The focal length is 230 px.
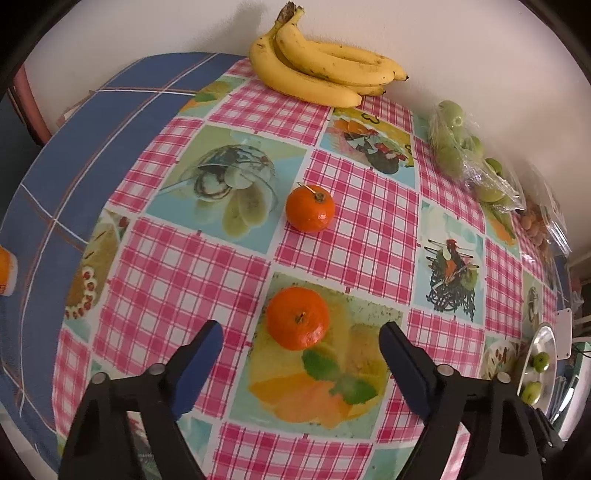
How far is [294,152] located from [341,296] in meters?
0.14

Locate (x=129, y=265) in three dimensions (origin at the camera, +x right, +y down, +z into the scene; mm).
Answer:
(-132, 5, 141)

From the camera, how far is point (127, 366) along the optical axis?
0.12 meters

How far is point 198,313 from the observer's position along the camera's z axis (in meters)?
0.14

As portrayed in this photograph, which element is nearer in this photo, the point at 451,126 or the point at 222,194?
the point at 222,194

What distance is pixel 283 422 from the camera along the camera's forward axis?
12.9 cm

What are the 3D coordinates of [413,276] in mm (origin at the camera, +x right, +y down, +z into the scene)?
(101, 15, 183)

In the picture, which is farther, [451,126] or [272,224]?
[451,126]

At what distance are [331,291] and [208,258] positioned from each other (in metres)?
0.09

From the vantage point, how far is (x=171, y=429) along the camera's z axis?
4.2 cm

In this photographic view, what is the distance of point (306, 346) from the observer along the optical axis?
12.8cm

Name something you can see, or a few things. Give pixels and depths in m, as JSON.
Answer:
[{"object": "bananas", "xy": [321, 78], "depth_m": 0.206}, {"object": "checked tablecloth", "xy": [373, 222], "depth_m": 0.191}]

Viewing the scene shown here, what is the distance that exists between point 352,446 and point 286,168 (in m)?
0.24

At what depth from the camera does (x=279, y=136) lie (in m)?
0.20

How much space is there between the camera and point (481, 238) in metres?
0.22

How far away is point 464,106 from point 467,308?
0.32m

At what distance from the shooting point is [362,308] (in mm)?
166
